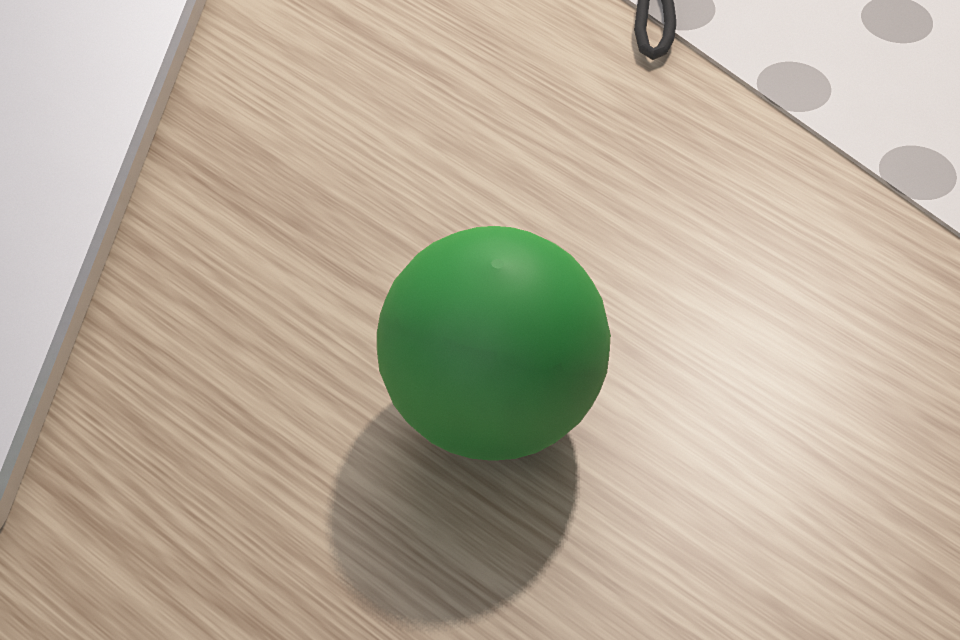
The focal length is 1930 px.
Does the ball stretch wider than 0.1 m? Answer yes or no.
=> No
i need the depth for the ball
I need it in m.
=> Roughly 0.441 m
